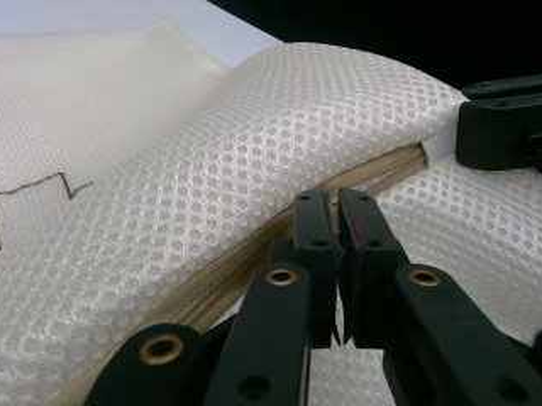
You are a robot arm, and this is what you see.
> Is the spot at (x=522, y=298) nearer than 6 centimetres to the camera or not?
no
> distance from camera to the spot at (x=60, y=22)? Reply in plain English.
The distance between the lens and the spot at (x=60, y=22) is 30.6 centimetres.
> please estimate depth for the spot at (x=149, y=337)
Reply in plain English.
The camera sees the spot at (x=149, y=337) at a depth of 6.0 centimetres.
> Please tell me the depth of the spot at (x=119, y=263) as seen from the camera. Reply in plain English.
From where the picture was taken, the spot at (x=119, y=263) is about 10.5 centimetres away.
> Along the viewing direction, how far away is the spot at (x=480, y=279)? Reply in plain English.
The depth of the spot at (x=480, y=279) is 10.8 centimetres.
